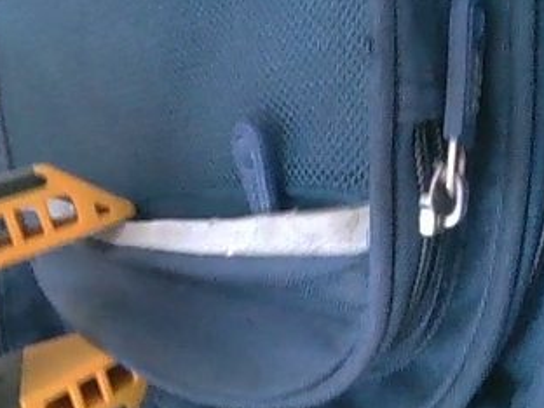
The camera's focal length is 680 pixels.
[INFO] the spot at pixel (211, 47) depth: 0.177 metres.
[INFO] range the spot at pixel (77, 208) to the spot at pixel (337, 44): 0.099 metres.
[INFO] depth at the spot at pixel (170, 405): 0.210 metres.
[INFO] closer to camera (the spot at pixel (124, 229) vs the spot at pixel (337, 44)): The spot at pixel (337, 44).
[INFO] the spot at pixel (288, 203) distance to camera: 0.162 metres.
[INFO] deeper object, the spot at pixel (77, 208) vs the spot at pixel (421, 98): The spot at pixel (77, 208).
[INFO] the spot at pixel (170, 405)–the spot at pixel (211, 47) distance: 0.110 metres.
